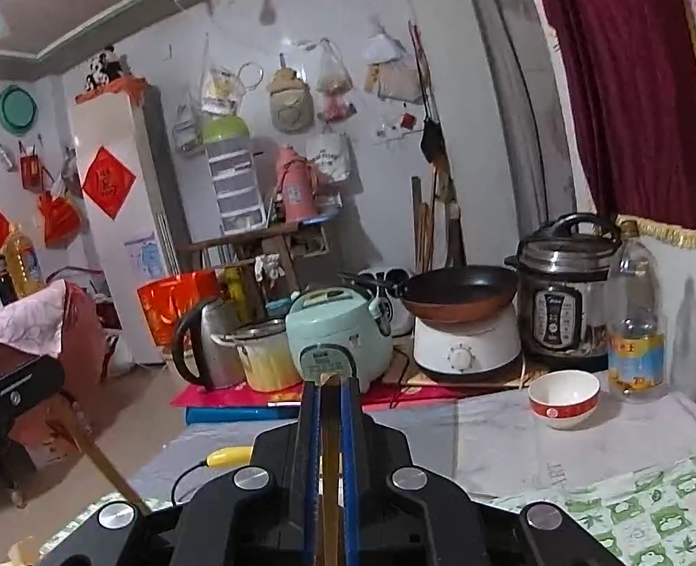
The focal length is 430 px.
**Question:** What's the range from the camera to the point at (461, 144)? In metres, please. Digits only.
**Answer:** 2.073

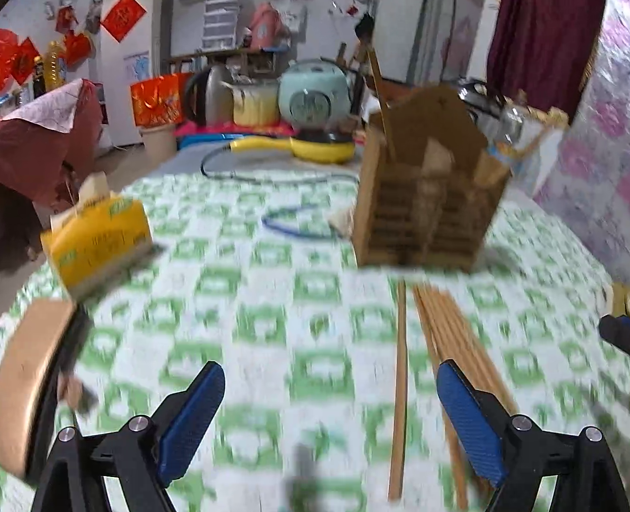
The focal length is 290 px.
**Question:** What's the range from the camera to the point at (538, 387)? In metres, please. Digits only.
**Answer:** 0.181

